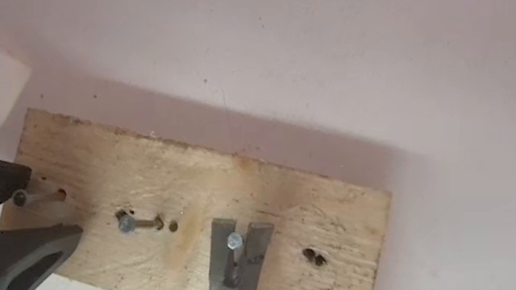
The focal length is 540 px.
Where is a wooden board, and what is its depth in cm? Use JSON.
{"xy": [321, 284], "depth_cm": 26.5}
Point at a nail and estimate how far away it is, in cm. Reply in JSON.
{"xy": [131, 224], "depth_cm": 28.3}
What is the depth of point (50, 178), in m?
0.30
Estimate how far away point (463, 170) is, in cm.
29.7
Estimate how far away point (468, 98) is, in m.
0.30
